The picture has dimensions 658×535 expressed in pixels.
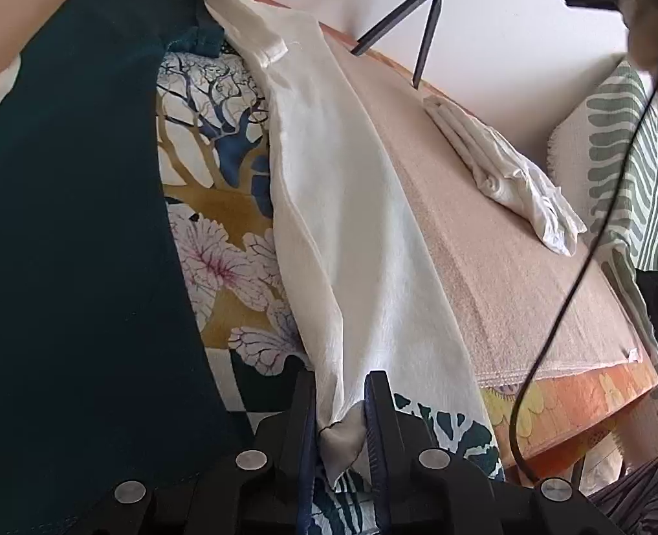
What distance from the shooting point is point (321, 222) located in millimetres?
197

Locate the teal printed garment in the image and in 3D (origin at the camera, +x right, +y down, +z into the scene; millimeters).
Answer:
(26, 252), at (-103, -6, 106)

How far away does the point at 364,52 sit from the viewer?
554 millimetres

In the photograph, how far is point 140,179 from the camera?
0.486 feet

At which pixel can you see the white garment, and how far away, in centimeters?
[350,213], 21.4 centimeters

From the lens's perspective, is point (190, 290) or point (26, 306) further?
point (190, 290)

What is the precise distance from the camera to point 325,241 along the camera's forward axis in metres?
0.189

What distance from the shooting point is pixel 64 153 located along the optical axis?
0.137 meters

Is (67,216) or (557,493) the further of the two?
(67,216)

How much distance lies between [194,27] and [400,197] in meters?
0.207

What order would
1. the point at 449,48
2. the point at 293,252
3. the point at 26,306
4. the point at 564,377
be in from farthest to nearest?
the point at 449,48 → the point at 564,377 → the point at 293,252 → the point at 26,306

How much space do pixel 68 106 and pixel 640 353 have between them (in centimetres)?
75.0

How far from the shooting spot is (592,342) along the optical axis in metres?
0.348

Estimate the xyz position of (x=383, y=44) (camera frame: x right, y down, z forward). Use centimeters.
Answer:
(9.6, -40.6, 63.5)

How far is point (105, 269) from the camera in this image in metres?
0.121

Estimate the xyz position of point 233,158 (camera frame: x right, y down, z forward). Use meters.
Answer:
(-0.050, -0.057, 0.199)

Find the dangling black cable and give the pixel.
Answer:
[597, 239]

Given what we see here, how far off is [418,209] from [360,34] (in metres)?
0.499

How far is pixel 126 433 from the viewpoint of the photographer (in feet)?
0.311

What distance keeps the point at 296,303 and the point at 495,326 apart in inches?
5.99
